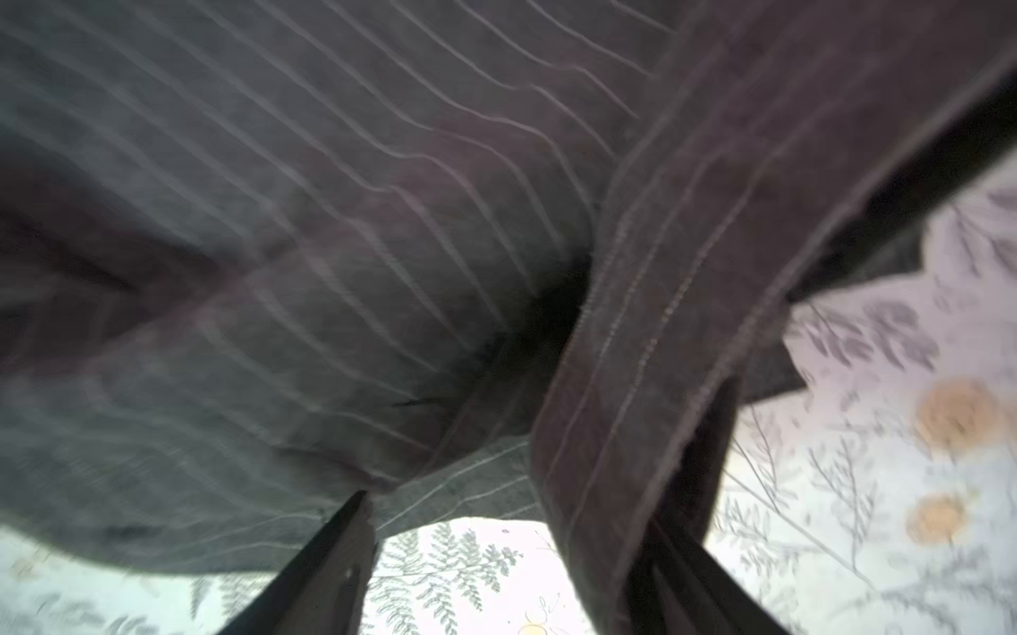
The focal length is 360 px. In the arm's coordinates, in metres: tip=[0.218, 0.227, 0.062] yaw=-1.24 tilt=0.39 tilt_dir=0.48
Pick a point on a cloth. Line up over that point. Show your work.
Cloth: at (315, 194)
Where the gripper would land: (507, 430)
Error right in the picture ≈ -0.061 m
Error up in the picture ≈ 0.083 m
Picture right, in the arm's axes = (cos(yaw), sin(yaw)) = (cos(-1.24), sin(-1.24)) = (0.325, -0.946)
Picture up, in the arm's axes = (-sin(yaw), cos(yaw)) = (0.946, 0.325)
Move = error right · picture right + error up · picture up = -0.061 · (0.325, -0.946) + 0.083 · (0.946, 0.325) = (0.059, 0.085) m
New position = tip + move = (0.218, 0.227) + (0.059, 0.085) = (0.277, 0.312) m
Distance to move = √(0.059² + 0.085²) = 0.103 m
Lined up already (within 0.02 m)? 0.103 ≥ 0.02, so no
